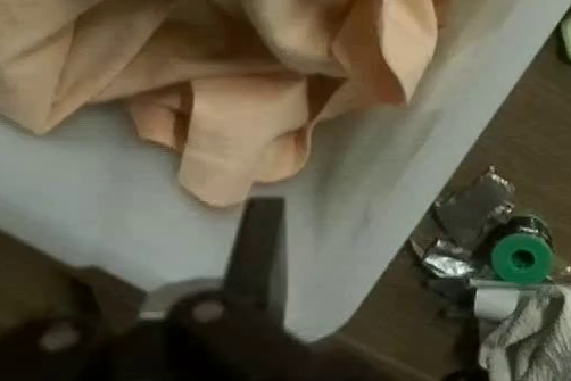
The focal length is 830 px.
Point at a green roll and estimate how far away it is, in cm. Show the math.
Pixel: (520, 258)
Edges: (490, 258), (552, 258)
Size in pixels = 552 - 490 = 62 px
True size ≈ 4.9 cm
Depth = focal length × true size / size in pixels = 830 × 4.9 / 62 = 65.6 cm
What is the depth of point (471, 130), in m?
0.264
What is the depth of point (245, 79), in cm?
34.1
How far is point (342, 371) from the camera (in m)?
0.095
